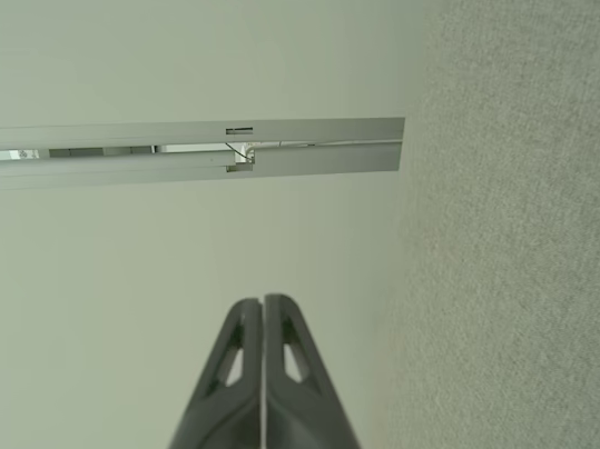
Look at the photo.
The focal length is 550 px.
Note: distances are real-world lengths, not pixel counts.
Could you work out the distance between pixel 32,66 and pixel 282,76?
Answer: ~31.0 centimetres
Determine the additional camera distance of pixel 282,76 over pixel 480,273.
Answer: ~40.7 centimetres
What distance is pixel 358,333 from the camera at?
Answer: ~90.5 centimetres
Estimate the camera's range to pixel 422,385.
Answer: ~38.3 centimetres
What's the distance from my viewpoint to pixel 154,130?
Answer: ~71.8 centimetres
